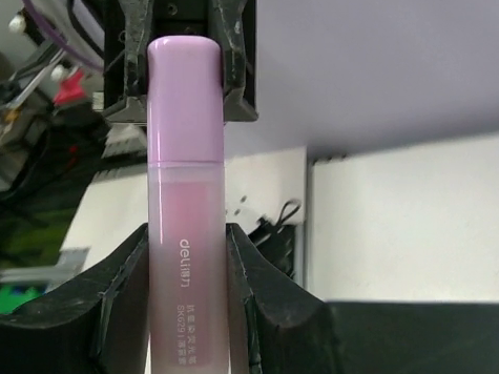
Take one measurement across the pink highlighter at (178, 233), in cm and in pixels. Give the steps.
Real size: about 2.3 cm
Edges: (149, 234), (223, 232)
Apparent size = sqrt((223 - 149)^2 + (234 - 232)^2) = 74 px
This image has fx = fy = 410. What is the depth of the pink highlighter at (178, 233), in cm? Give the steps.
Depth = focal length * real size / apparent size = 410 * 2.3 / 74 = 12.7 cm
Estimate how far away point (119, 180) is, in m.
1.095
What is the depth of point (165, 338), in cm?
12.4
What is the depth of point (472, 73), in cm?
68.8
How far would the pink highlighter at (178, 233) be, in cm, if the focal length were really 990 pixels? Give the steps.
Depth = focal length * real size / apparent size = 990 * 2.3 / 74 = 30.8 cm
